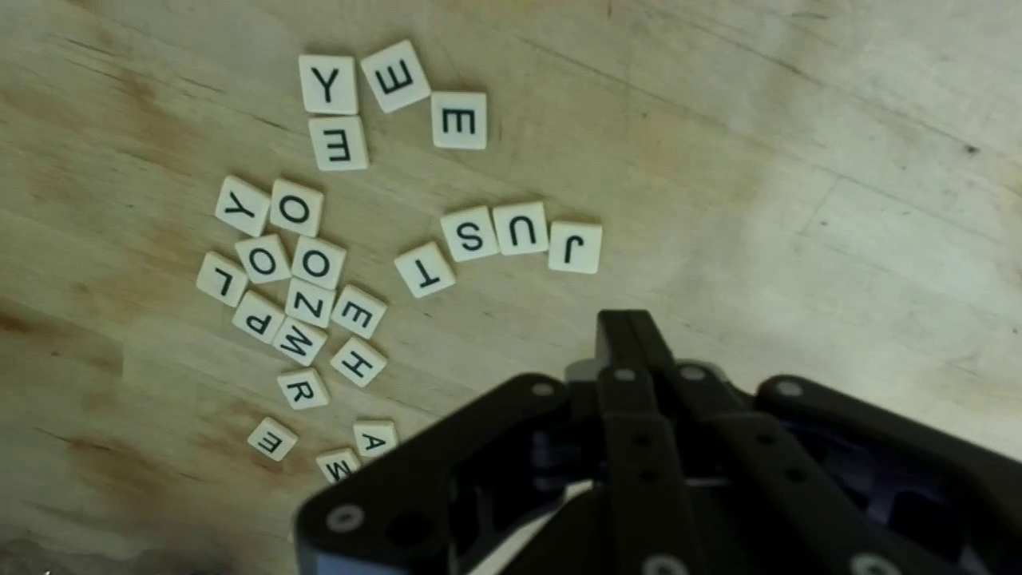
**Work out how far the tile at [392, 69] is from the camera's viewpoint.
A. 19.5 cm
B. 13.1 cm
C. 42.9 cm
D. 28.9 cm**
A. 19.5 cm

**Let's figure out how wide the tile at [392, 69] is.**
1.9 cm

